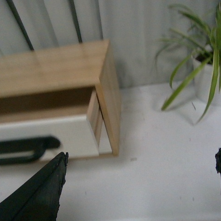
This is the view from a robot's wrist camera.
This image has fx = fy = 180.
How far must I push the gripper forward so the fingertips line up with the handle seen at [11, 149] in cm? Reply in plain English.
The forward offset of the handle seen at [11, 149] from the gripper's fingertips along the gripper's axis is 13.3 cm.

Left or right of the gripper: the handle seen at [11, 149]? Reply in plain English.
The handle seen at [11, 149] lies to the gripper's left.

